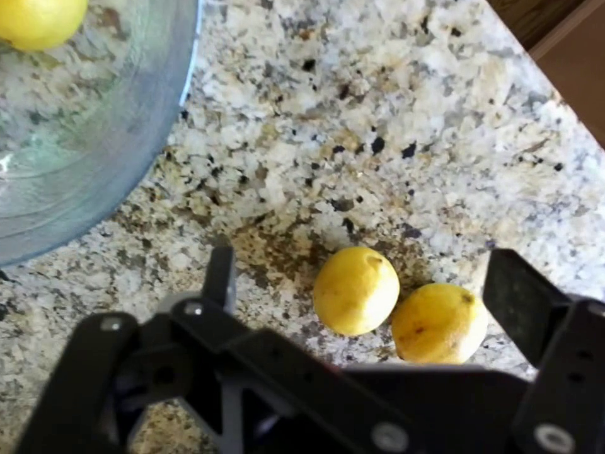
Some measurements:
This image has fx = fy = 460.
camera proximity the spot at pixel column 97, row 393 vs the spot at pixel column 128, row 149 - The spot at pixel column 97, row 393.
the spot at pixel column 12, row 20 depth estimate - 0.217 meters.
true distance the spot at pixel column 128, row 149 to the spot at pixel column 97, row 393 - 0.173 meters.
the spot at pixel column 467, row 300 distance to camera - 0.329 meters.
